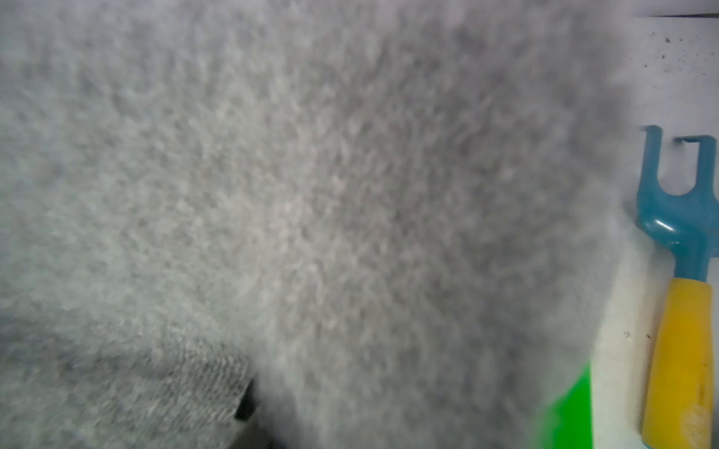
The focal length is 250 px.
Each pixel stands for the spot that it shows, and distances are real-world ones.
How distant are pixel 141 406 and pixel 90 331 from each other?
0.096ft

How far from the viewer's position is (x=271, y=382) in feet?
0.235

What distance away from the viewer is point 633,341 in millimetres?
170

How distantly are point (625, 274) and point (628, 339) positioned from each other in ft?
0.136

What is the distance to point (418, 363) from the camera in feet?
0.209

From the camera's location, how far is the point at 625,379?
0.167 meters

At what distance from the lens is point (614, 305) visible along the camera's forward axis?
0.576 ft

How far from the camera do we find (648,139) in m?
0.182

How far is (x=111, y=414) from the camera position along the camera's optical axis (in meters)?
0.084

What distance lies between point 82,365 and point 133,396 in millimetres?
18

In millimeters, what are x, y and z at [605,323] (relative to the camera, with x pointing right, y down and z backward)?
(173, 66, -174)

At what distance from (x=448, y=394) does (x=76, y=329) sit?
0.114 meters

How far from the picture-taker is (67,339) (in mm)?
81

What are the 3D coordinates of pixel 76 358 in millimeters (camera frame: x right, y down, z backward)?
(-92, 42, -83)

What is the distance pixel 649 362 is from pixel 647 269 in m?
0.058

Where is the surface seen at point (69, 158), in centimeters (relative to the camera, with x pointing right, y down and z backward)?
(-6.9, -1.4, -6.0)

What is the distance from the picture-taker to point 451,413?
0.064m
